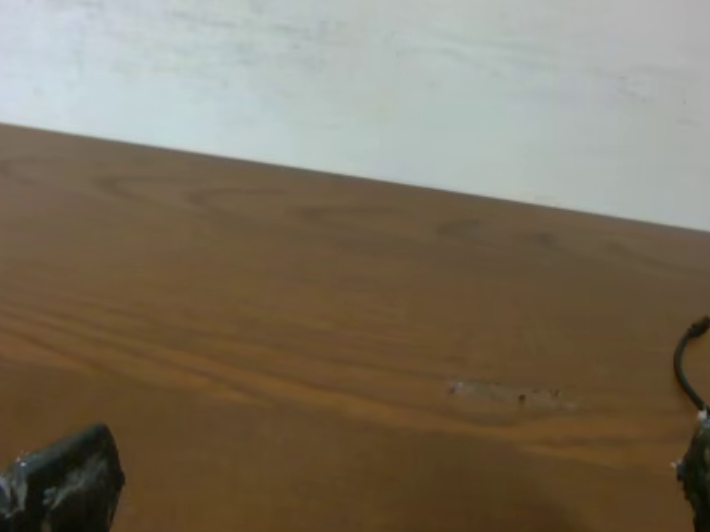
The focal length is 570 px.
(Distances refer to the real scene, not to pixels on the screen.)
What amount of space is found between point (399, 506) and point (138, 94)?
538 mm

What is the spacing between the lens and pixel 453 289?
0.436 metres

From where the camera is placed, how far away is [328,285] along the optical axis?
0.428 m

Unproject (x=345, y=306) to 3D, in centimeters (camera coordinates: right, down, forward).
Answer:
(-0.6, 3.0, 40.8)

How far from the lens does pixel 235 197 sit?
545 millimetres

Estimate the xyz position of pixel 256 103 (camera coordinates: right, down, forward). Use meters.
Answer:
(-0.104, -0.173, 0.612)

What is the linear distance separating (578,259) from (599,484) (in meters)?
0.242

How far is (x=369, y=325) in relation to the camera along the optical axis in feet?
1.284

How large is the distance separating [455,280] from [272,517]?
242 mm

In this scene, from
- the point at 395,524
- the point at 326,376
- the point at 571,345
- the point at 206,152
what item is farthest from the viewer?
the point at 206,152

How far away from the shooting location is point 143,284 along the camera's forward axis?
0.416m

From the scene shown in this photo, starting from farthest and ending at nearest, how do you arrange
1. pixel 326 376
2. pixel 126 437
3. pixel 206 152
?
pixel 206 152 > pixel 326 376 > pixel 126 437

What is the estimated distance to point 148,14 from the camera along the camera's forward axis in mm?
589

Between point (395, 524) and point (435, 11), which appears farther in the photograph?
point (435, 11)

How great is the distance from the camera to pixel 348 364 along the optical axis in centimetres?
35.7

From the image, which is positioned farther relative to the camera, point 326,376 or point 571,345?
point 571,345

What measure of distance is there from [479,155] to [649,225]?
0.188 metres

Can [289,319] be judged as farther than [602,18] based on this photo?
No

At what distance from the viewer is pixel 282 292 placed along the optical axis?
418 millimetres

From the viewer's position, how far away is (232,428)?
0.308 meters

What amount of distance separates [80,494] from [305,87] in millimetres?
552

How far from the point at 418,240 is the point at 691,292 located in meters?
0.233

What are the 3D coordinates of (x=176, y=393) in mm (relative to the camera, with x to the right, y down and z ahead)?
(-101, 73, 328)
